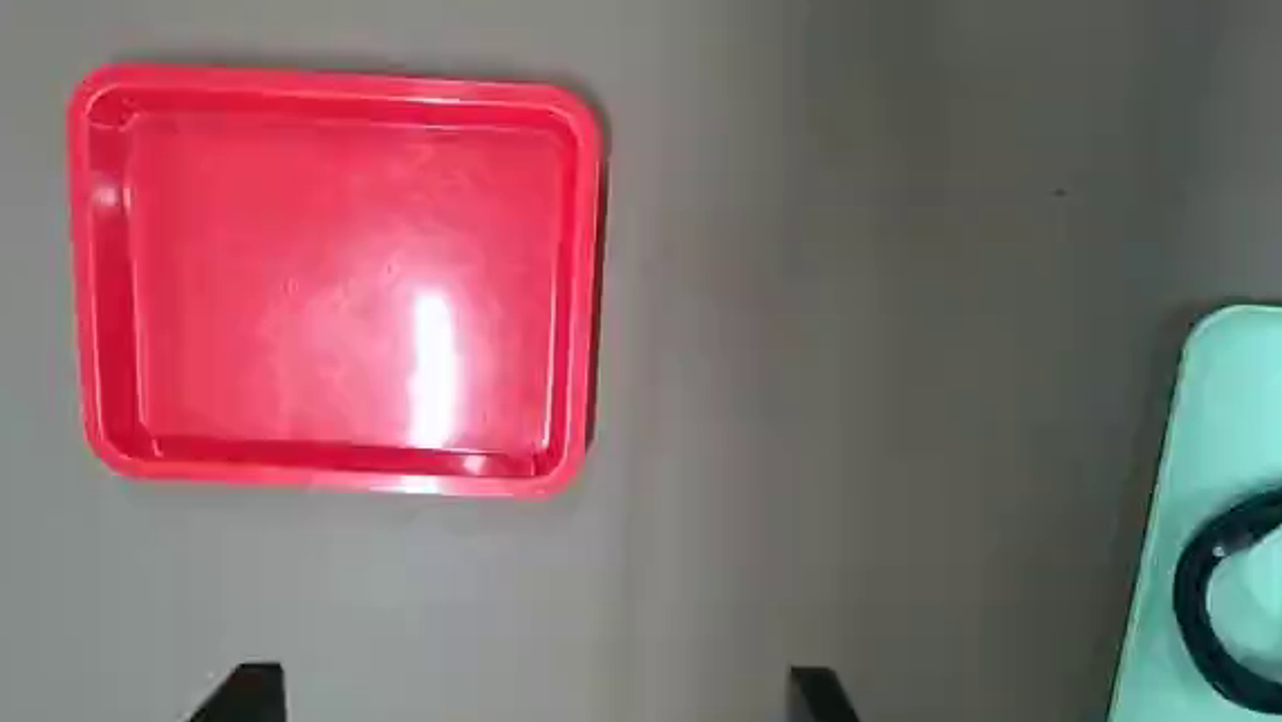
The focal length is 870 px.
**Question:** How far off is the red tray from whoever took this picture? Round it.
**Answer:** Roughly 58 centimeters.

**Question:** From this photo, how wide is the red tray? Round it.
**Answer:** Roughly 33 centimeters.

